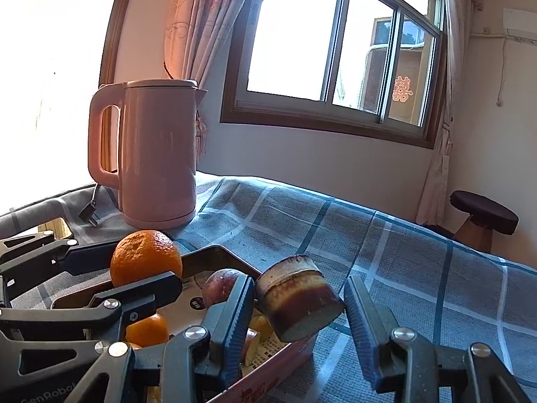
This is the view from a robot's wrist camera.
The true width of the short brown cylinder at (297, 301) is 3.0 cm.
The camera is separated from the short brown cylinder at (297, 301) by 10.4 cm.
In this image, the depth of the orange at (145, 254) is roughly 12.9 cm.
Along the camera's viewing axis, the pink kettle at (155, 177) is 35.8 cm out.
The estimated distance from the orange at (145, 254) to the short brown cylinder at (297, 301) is 8.8 cm.
